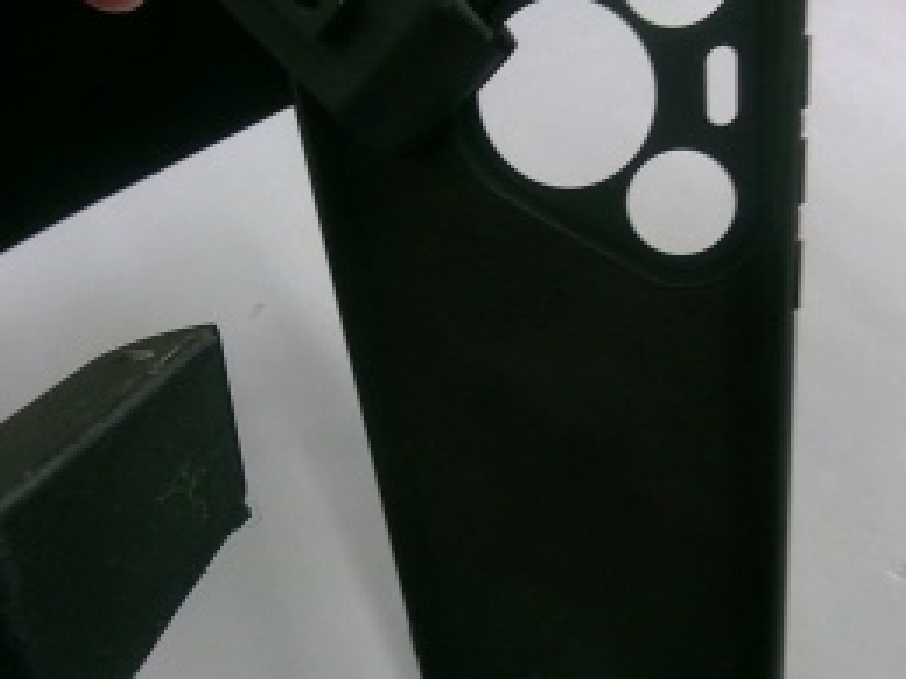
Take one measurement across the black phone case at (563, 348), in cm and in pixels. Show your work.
Physical size ≈ 7.8 cm
Opposite edges: (351, 348), (792, 348)
Size in pixels = 792 − 351 = 441 px
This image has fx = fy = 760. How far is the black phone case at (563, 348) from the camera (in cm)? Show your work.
Depth = focal length × physical size / size in pixels = 760 × 7.8 / 441 = 13.4 cm
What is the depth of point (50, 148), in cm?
75.2
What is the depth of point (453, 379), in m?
0.14
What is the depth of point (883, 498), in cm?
23.0
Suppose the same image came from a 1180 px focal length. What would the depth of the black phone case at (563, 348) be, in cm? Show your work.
Depth = focal length × physical size / size in pixels = 1180 × 7.8 / 441 = 20.9 cm
